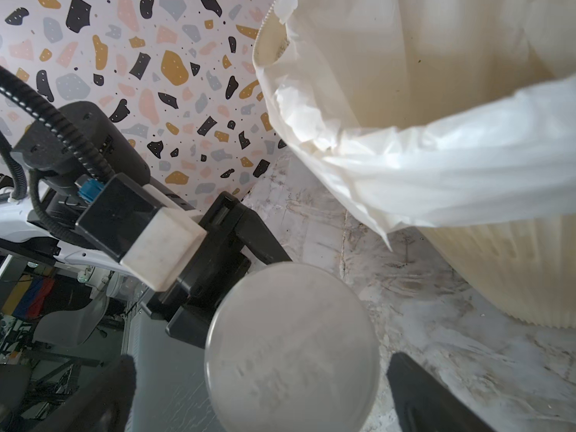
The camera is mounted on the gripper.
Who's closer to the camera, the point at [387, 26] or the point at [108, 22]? The point at [387, 26] sits closer.
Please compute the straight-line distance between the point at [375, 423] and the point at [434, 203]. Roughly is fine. About 33 cm, straight-line.
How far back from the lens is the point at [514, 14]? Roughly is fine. Roughly 25 cm from the viewpoint.
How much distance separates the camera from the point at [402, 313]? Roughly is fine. 34 cm, roughly.
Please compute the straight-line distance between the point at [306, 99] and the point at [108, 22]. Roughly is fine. About 62 cm, straight-line.
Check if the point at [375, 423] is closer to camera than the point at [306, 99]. No
